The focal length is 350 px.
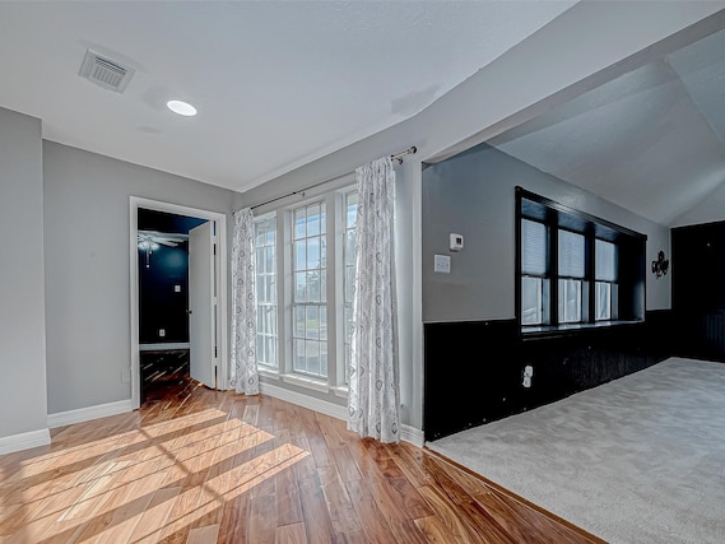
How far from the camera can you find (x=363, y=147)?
3073 mm

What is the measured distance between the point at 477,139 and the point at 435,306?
4.02 ft

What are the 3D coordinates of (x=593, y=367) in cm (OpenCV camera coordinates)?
(284, 117, 418)

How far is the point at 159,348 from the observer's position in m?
7.41

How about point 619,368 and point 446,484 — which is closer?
point 446,484

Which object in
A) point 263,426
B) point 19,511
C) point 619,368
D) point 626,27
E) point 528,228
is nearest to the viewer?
point 626,27

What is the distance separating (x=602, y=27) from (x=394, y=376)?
2.34m

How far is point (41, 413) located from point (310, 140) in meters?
3.08

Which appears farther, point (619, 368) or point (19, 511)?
point (619, 368)

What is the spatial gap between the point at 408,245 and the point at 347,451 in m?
1.60

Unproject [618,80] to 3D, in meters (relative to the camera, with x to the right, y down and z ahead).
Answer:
(1.81, -1.35, 2.40)

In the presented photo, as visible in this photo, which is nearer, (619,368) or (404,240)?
(404,240)

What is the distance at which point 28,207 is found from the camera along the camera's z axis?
9.10 feet

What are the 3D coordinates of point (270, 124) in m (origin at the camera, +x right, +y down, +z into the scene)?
(-0.75, -1.22, 2.88)

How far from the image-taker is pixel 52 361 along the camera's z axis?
317 centimetres

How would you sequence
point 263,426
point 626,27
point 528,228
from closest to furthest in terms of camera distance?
point 626,27
point 263,426
point 528,228

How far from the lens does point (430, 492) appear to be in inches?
78.3

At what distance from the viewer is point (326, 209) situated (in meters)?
3.44

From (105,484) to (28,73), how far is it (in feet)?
8.54

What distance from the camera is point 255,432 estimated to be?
116 inches

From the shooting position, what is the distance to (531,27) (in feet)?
5.81

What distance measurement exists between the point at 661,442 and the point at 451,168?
2643 mm

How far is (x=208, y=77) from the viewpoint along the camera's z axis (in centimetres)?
226
